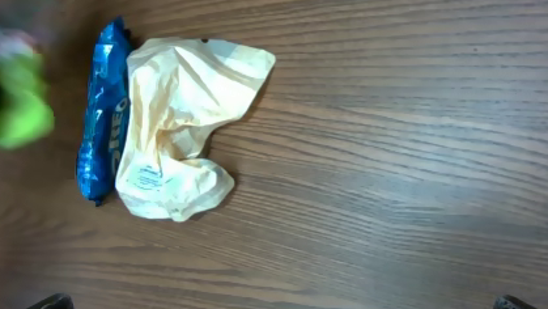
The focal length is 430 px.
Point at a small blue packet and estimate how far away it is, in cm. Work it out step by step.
Location: (107, 105)
Endpoints: (94, 200), (120, 19)
Size in the image = √((120 − 94)² + (200 − 19)²) = 183 px
Actual size ≈ 18.6 cm
Distance from the camera = focal length × actual size ÷ size in the image = 430 × 18.6 ÷ 183 = 43.7 cm
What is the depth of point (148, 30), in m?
0.46
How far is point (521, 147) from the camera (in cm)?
31.8
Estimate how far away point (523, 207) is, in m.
0.32
